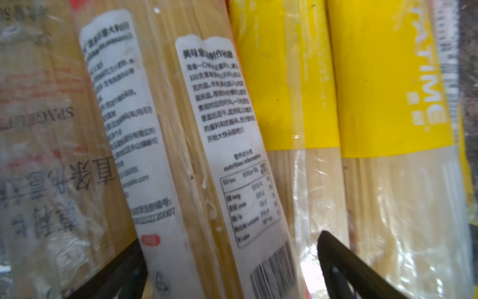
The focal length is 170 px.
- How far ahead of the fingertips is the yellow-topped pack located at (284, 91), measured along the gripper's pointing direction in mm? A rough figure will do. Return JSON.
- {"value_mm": 59}
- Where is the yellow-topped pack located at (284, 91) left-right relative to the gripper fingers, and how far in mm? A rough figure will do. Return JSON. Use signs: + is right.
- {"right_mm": 36}
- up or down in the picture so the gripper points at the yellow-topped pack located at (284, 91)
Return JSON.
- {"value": "up"}
